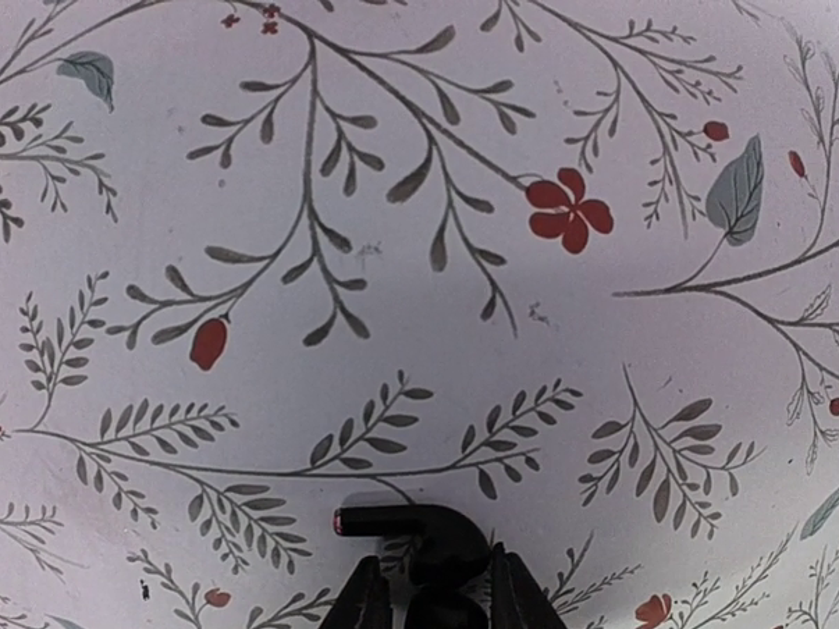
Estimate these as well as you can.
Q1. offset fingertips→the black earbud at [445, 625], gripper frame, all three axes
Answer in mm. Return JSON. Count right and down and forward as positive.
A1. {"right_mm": 1, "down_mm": 10, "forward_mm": -7}

